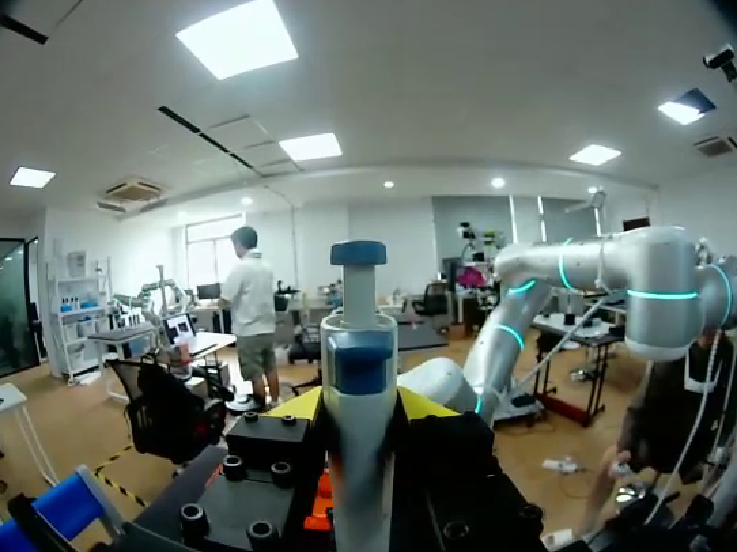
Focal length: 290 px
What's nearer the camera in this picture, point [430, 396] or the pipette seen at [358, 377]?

The pipette seen at [358, 377].

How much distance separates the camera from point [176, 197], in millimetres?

~3677 millimetres.

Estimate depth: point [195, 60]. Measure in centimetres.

~117.7 centimetres.

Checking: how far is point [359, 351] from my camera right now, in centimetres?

~8.2 centimetres.

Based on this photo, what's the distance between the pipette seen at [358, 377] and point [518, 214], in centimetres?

~611.9 centimetres.

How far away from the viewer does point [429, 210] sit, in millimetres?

~5255 millimetres.

